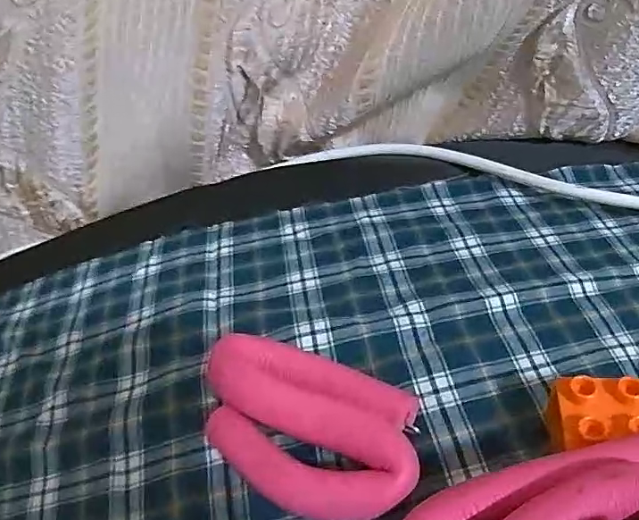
straight-line distance the surface at (266, 481) to the surface at (78, 398) (m): 0.100
the surface at (330, 163) range from camera (m): 0.317
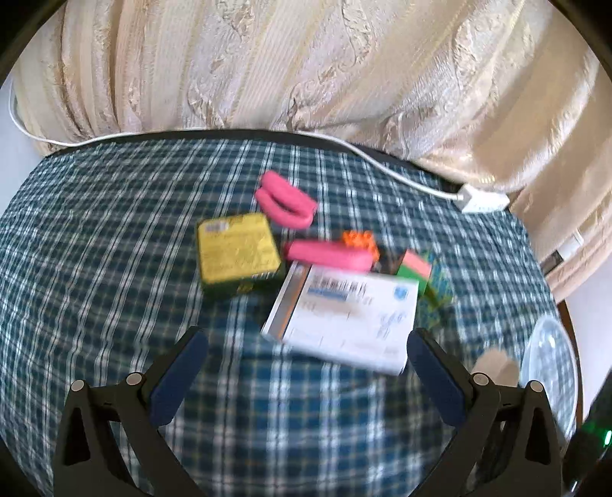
straight-line distance the surface at (258, 293) to the surface at (483, 281) (m): 0.288
the surface at (130, 285) range from camera (m): 0.169
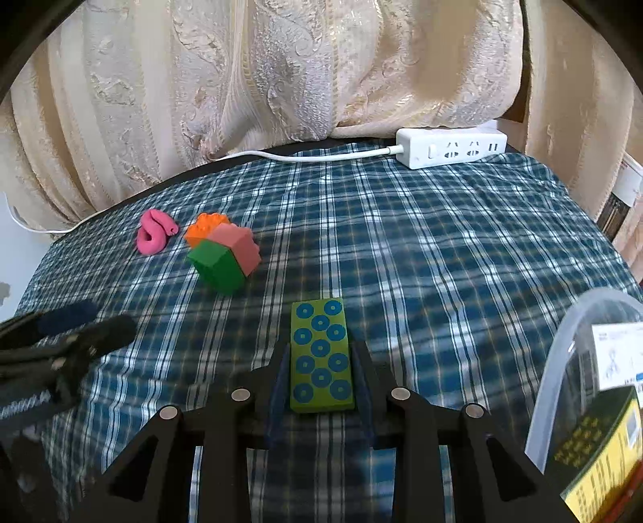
straight-line distance the surface at (521, 203) to the surface at (168, 241) (m): 0.384
the surface at (239, 93) range from camera (m): 0.235
